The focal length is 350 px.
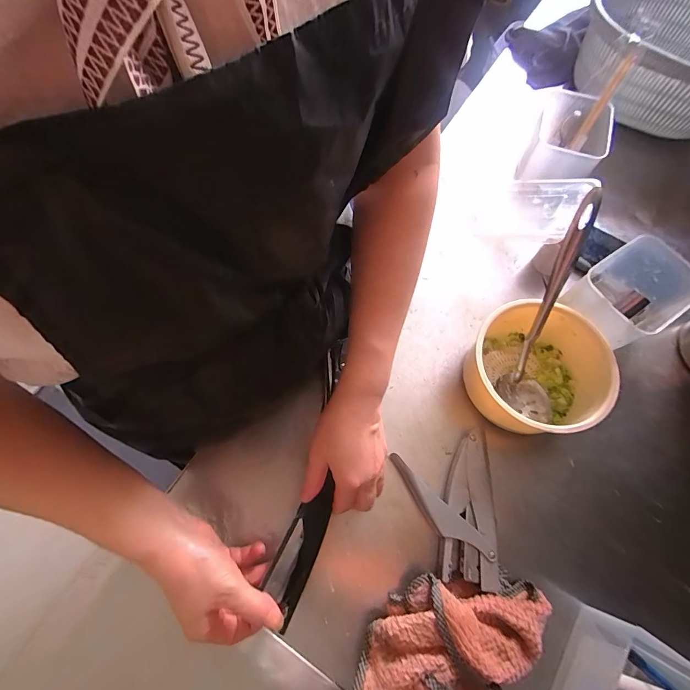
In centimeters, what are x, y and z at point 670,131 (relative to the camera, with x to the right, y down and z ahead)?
(49.3, -32.3, 53.4)

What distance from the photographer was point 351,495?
1.076 feet

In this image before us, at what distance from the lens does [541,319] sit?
0.390m

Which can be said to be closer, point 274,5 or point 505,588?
point 274,5

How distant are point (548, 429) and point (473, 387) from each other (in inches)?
3.40

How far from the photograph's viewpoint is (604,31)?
0.519 meters

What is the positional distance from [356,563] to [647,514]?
31.2 centimetres

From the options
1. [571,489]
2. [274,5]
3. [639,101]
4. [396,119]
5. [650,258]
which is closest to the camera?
[274,5]

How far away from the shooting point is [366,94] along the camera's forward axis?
151 millimetres

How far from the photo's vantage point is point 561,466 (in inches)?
15.56

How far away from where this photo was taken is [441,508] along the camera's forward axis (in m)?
0.356

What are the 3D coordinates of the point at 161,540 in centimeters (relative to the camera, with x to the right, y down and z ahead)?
(-13.8, 14.8, 26.6)

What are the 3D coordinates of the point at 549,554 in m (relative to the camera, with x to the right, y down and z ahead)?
(0.214, 0.219, 0.368)

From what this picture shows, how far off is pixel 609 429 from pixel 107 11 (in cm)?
51.4

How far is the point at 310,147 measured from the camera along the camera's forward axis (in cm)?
14.3

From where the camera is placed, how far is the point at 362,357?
30.7 cm

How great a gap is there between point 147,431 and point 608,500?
0.480 m

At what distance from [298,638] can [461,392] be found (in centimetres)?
30.3

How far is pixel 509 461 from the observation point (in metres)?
0.393

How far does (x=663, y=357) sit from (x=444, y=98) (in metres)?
0.453

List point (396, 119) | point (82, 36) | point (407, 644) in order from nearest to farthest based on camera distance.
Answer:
1. point (82, 36)
2. point (396, 119)
3. point (407, 644)

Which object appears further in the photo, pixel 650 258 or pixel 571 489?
pixel 650 258

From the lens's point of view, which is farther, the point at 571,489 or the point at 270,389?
the point at 571,489
